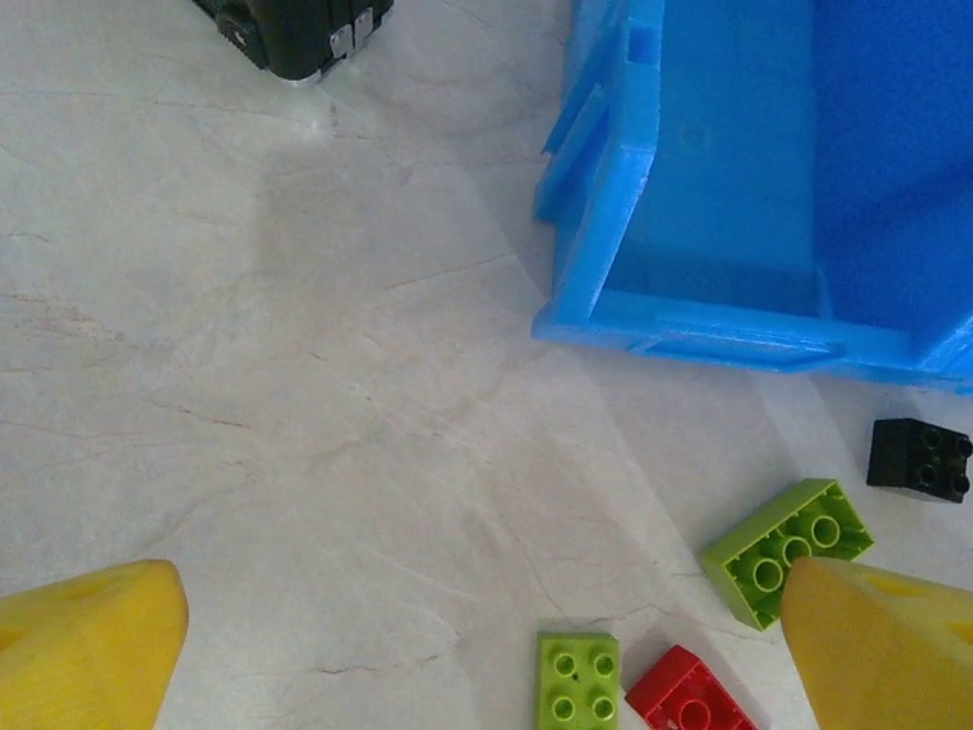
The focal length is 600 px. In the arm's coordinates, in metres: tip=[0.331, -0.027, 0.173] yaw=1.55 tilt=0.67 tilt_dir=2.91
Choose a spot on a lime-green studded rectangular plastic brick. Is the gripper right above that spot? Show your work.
Lime-green studded rectangular plastic brick: pixel (812, 520)
Going straight down, the gripper lands at: (417, 527)
Gap right in the image ≈ 0.161 m
Gap up in the image ≈ 0.000 m
Image right, in the arm's axes = (cos(yaw), sin(yaw)) = (cos(1.55), sin(1.55)) = (0.021, 1.000)
Image up, in the arm's axes = (-sin(yaw), cos(yaw)) = (-1.000, 0.021)
Move = gap right × image right + gap up × image up = 0.161 × (0.021, 1.000) + 0.000 × (-1.000, 0.021) = (0.003, 0.161) m
Goal = tip + move = (0.331, -0.027) + (0.003, 0.161) = (0.334, 0.134) m
Length of the move = √(0.003² + 0.161²) = 0.161 m
Lined up (within 0.02 m)? 0.161 ≥ 0.02, so no
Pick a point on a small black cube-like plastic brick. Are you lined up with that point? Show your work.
Small black cube-like plastic brick: pixel (917, 455)
Going straight down, the gripper lands at: (417, 527)
Gap right in the image ≈ 0.216 m
Gap up in the image ≈ 0.028 m
Image right, in the arm's axes = (cos(yaw), sin(yaw)) = (cos(1.55), sin(1.55)) = (0.021, 1.000)
Image up, in the arm's axes = (-sin(yaw), cos(yaw)) = (-1.000, 0.021)
Move = gap right × image right + gap up × image up = 0.216 × (0.021, 1.000) + 0.028 × (-1.000, 0.021) = (-0.023, 0.217) m
Goal = tip + move = (0.331, -0.027) + (-0.023, 0.217) = (0.308, 0.190) m
Length of the move = √((-0.023)² + 0.217²) = 0.218 m
Lined up (within 0.02 m)? 0.218 ≥ 0.02, so no
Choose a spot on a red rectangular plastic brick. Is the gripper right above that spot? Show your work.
Red rectangular plastic brick: pixel (680, 695)
Going straight down, the gripper lands at: (417, 527)
Gap right in the image ≈ 0.100 m
Gap up in the image ≈ -0.064 m
Image right, in the arm's axes = (cos(yaw), sin(yaw)) = (cos(1.55), sin(1.55)) = (0.021, 1.000)
Image up, in the arm's axes = (-sin(yaw), cos(yaw)) = (-1.000, 0.021)
Move = gap right × image right + gap up × image up = 0.100 × (0.021, 1.000) + (-0.064) × (-1.000, 0.021) = (0.066, 0.099) m
Goal = tip + move = (0.331, -0.027) + (0.066, 0.099) = (0.397, 0.072) m
Length of the move = √(0.066² + 0.099²) = 0.119 m
Lined up (within 0.02 m)? 0.119 ≥ 0.02, so no
